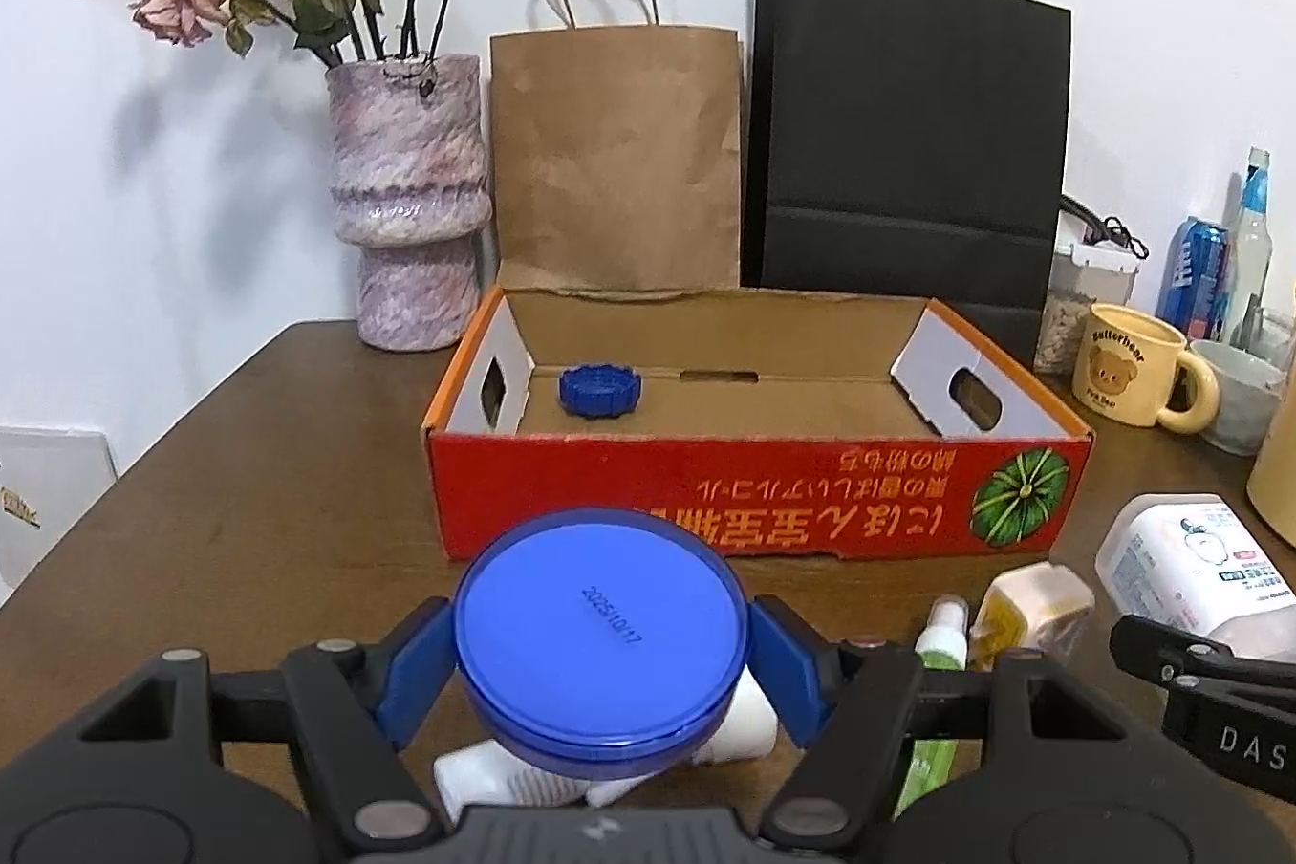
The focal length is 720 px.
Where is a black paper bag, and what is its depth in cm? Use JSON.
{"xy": [907, 165], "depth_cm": 48.7}
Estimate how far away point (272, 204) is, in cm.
63.8
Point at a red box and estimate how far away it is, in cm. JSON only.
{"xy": [769, 446], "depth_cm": 30.1}
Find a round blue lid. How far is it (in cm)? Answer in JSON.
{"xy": [599, 627], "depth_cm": 14.6}
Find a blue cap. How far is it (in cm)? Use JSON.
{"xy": [599, 390], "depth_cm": 46.3}
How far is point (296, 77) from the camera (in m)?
0.58
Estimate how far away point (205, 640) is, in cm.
27.8
